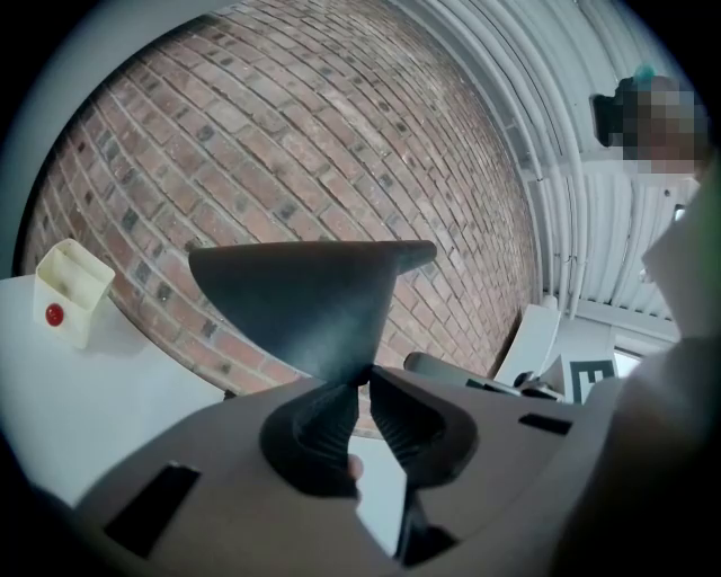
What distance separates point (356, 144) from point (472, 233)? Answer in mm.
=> 523 mm
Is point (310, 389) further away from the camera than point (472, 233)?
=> no
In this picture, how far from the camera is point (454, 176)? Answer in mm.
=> 488 mm
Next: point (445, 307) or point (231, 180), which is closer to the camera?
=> point (231, 180)
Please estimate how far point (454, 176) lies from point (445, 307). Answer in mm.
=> 465 mm
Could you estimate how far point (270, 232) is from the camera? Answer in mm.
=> 296 mm
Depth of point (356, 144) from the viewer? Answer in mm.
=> 333 mm
